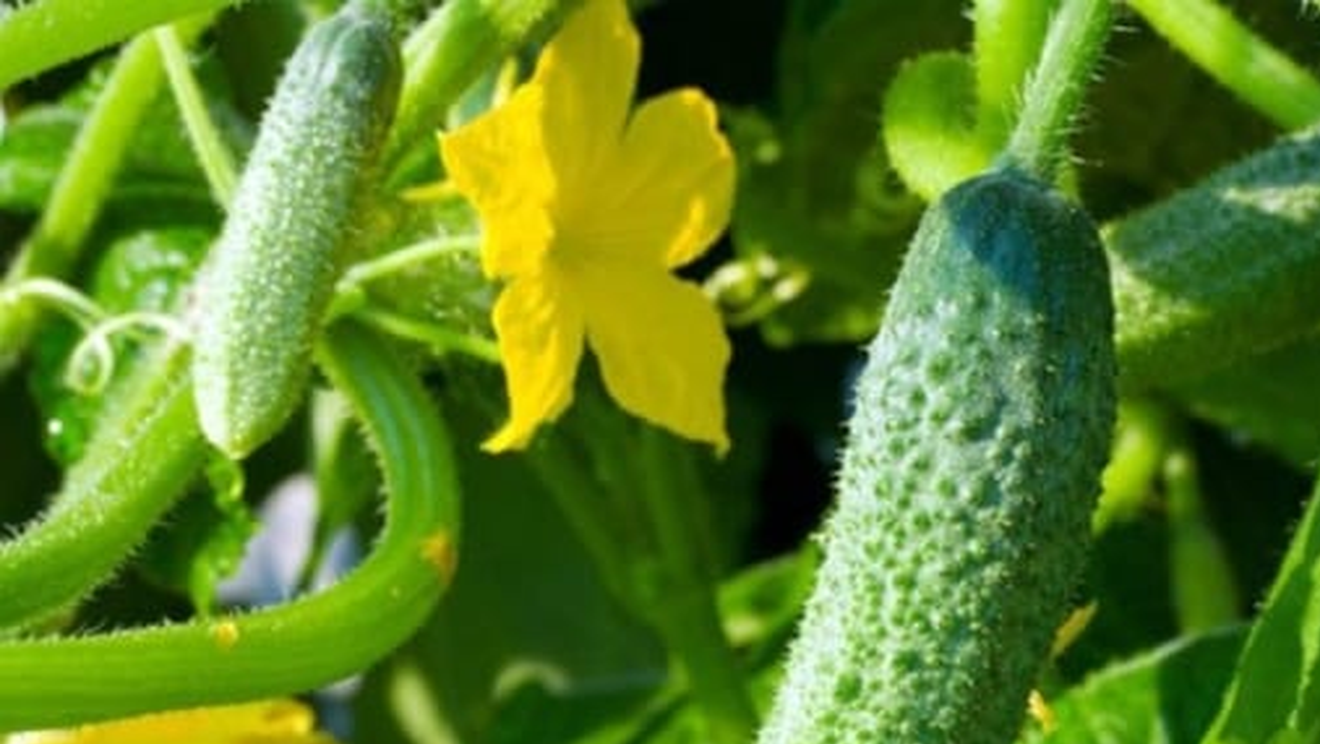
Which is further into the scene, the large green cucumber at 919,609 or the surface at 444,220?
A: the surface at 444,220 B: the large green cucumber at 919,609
A: the surface at 444,220
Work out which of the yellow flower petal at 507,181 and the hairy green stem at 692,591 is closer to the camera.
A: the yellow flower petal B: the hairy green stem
A: the yellow flower petal
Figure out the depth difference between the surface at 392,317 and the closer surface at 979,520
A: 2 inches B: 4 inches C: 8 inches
B: 4 inches
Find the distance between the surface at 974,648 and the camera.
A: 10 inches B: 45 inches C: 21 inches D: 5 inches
C: 21 inches
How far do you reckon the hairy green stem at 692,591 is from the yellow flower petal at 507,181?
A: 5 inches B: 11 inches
A: 5 inches
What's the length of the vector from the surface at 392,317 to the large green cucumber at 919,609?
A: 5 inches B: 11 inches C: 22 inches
A: 5 inches
